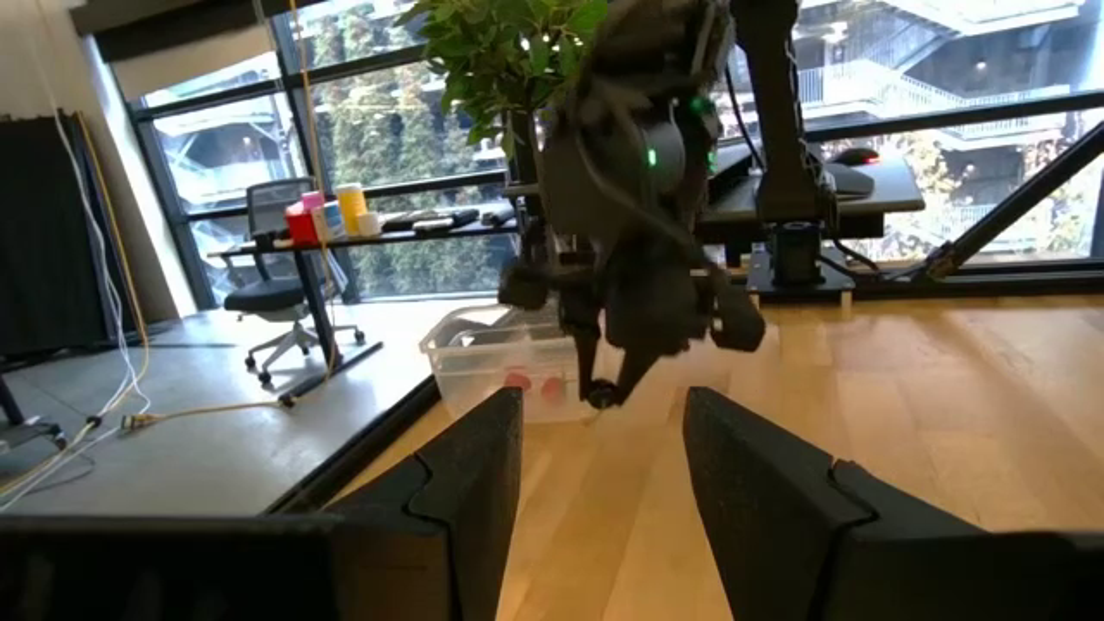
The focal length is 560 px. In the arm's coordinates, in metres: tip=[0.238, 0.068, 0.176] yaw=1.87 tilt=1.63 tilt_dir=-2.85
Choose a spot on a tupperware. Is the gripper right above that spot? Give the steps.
Tupperware: pixel (501, 359)
Where the gripper would land: below the picture
Offset right in the picture: about -0.071 m
Offset up in the picture: about 0.322 m
Picture right, in the arm's axes = (cos(yaw), sin(yaw)) = (cos(1.87), sin(1.87)) = (-0.295, 0.956)
Picture up, in the arm's axes = (-sin(yaw), cos(yaw)) = (-0.956, -0.295)
Move = offset right * picture right + offset up * picture up = -0.071 * (-0.295, 0.956) + 0.322 * (-0.956, -0.295) = (-0.287, -0.163) m
Goal = tip + move = (0.238, 0.068) + (-0.287, -0.163) = (-0.049, -0.095) m
Length of the move = sqrt((-0.287)^2 + (-0.163)^2) = 0.330 m
Lined up (within 0.02 m)? 0.330 >= 0.02, so no
